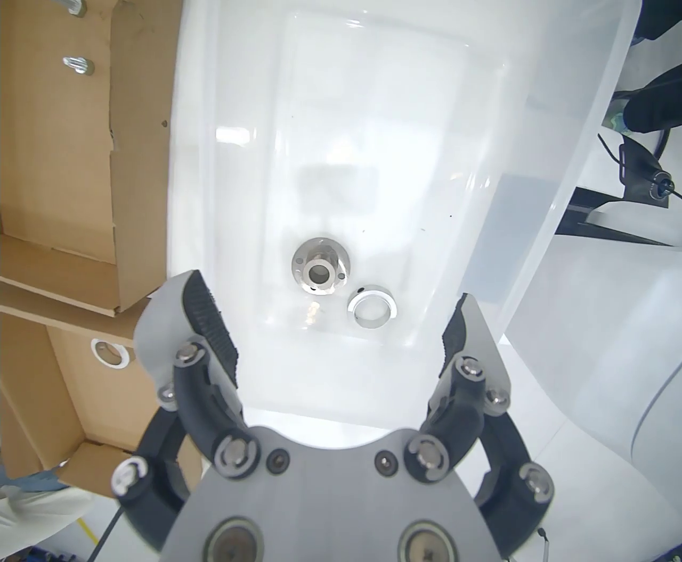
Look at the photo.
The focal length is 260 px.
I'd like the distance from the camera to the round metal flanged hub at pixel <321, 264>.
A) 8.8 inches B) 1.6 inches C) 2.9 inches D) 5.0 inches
A
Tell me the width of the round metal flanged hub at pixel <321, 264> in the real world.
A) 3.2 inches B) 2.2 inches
B
